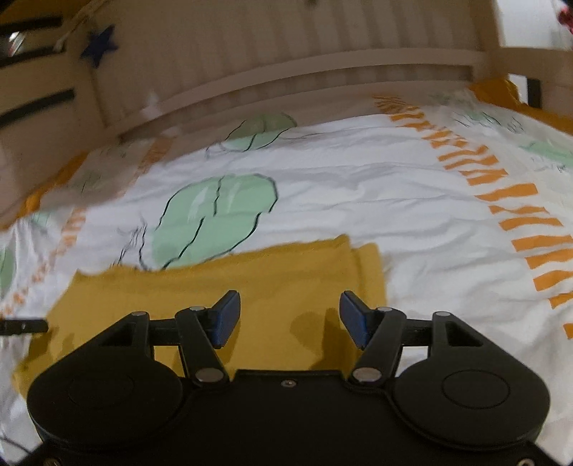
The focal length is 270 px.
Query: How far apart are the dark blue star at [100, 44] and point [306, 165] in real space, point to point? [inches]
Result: 50.5 in
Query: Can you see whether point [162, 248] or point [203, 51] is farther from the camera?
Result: point [203, 51]
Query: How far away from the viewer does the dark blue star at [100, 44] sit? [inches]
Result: 30.7 in
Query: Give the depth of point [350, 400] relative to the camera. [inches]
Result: 1.9 in
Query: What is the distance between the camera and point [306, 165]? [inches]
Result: 16.8 in
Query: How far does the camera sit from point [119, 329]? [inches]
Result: 2.9 in
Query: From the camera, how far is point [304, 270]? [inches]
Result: 8.5 in
